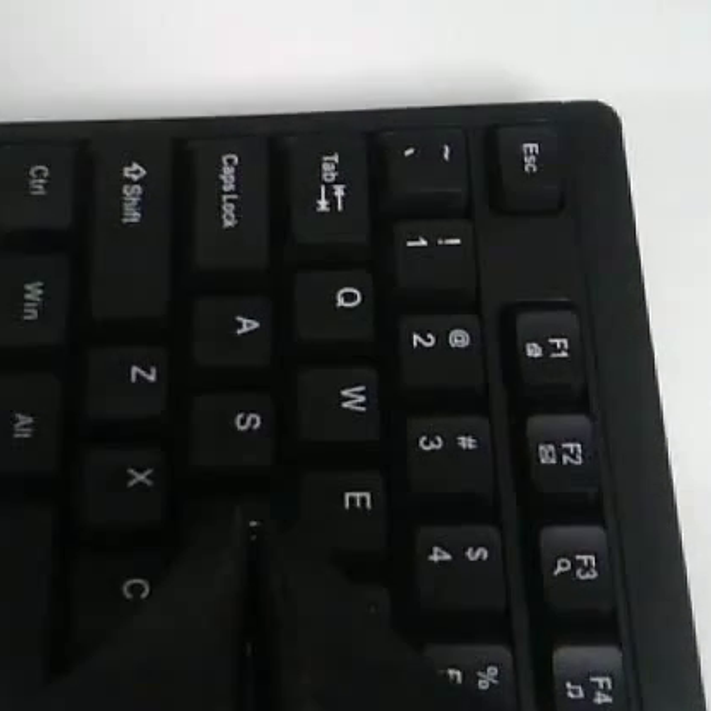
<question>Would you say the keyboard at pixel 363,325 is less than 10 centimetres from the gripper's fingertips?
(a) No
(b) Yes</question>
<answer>(b)</answer>
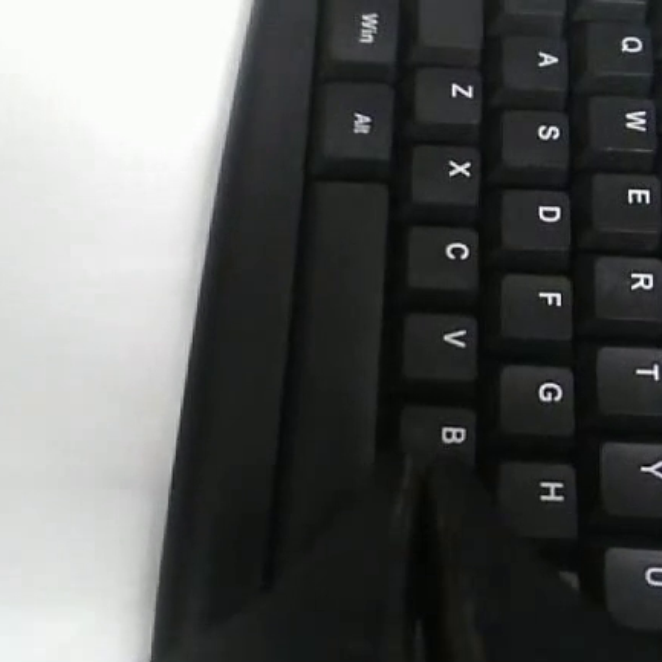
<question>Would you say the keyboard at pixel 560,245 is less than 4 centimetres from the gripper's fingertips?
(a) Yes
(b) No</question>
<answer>(b)</answer>
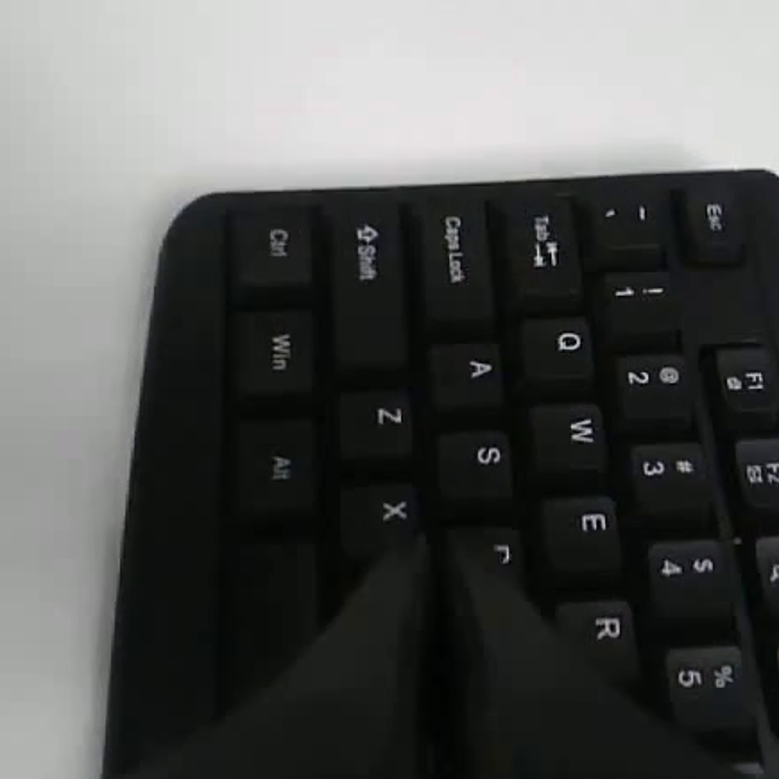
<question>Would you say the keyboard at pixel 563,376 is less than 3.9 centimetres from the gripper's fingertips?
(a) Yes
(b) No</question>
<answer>(b)</answer>
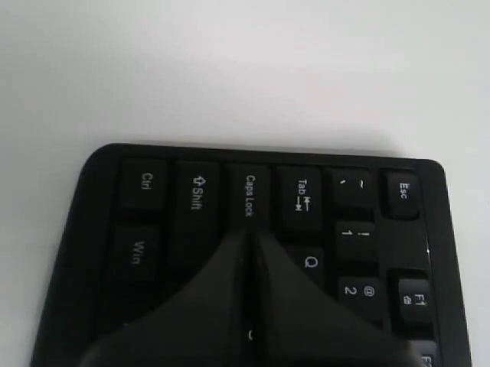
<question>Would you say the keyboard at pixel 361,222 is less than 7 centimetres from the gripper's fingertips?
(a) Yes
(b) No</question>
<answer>(a)</answer>
